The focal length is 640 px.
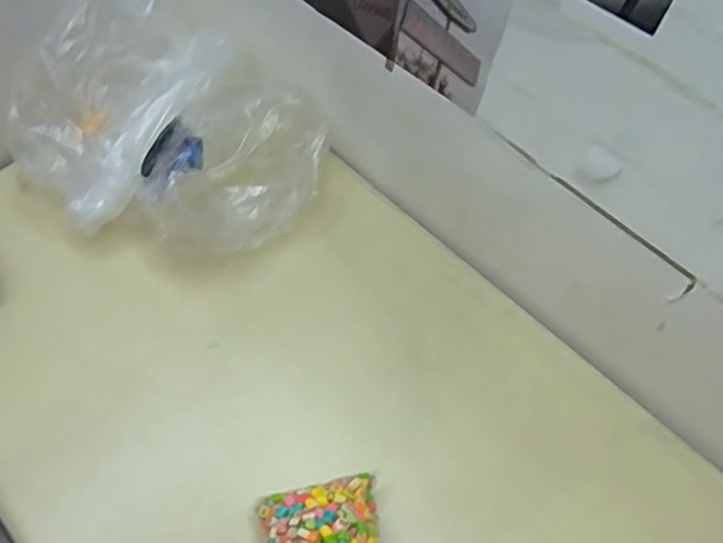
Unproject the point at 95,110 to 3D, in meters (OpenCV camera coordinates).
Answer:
(-0.353, -0.213, 0.833)

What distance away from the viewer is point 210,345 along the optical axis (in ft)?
2.421

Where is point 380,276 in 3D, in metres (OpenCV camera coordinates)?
(0.022, 0.007, 0.806)

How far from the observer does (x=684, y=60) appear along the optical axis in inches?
19.96

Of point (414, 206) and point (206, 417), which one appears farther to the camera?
point (414, 206)

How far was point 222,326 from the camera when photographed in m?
0.748

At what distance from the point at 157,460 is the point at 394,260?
0.373 m

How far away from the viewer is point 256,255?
2.565 feet

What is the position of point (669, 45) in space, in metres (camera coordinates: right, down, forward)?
(0.216, -0.159, 0.507)

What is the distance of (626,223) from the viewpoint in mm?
614

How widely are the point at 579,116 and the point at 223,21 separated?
479mm

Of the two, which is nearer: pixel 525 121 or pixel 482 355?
pixel 525 121

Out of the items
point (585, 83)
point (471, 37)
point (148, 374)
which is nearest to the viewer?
point (585, 83)

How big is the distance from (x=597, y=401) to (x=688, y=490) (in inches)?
4.70

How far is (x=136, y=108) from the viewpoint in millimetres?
805

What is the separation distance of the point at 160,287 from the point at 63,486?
0.249m

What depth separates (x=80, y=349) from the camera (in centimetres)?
71.1

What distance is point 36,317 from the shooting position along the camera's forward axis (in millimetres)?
723

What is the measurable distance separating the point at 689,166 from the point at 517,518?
367 mm

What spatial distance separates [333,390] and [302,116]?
325 mm

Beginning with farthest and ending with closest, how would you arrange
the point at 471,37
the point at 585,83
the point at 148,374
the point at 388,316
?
the point at 388,316
the point at 148,374
the point at 471,37
the point at 585,83

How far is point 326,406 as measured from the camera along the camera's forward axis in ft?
2.368
